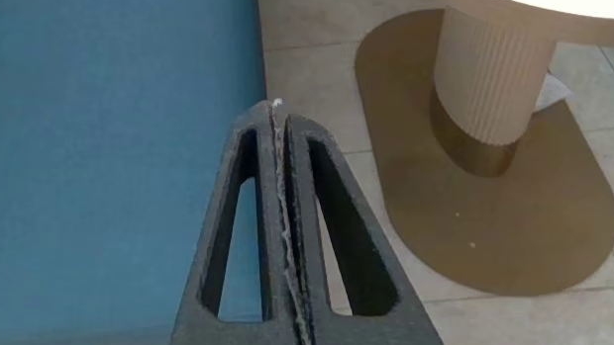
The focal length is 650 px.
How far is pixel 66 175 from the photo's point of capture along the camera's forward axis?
26.60 inches

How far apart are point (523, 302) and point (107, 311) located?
745 millimetres

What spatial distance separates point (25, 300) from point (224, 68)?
357 mm

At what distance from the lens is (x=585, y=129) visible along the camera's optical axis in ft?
4.342

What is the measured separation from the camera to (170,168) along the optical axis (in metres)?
0.681

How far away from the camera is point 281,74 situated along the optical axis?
1.429 m

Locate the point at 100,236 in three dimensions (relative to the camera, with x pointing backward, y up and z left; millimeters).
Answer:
(-626, -65, 209)

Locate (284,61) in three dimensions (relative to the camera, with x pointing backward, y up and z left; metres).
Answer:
(-1.458, 0.252, 0.056)

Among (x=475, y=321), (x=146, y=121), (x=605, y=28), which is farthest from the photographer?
(x=475, y=321)

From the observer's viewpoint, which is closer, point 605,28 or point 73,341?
point 605,28

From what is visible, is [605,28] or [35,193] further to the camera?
[35,193]

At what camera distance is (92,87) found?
2.504ft

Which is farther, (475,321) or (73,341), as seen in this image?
(475,321)

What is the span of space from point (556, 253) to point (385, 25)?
2.146ft

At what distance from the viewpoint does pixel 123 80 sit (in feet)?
2.522

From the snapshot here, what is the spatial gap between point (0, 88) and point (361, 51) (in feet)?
2.896

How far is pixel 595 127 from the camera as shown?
1327 mm

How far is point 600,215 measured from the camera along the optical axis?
3.924ft

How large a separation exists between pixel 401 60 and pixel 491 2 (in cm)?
107.8

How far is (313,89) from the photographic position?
140.1cm

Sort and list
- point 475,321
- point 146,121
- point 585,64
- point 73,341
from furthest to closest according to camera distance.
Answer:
1. point 585,64
2. point 475,321
3. point 146,121
4. point 73,341

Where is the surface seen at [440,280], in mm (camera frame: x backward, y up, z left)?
(-1122, -180, -216)

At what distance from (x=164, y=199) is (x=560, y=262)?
0.752 m
